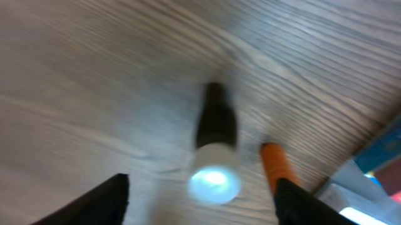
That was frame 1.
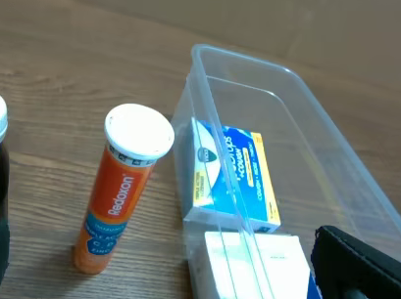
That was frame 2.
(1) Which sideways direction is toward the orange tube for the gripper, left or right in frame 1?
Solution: right
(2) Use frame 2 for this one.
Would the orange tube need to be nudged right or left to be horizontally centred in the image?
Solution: right
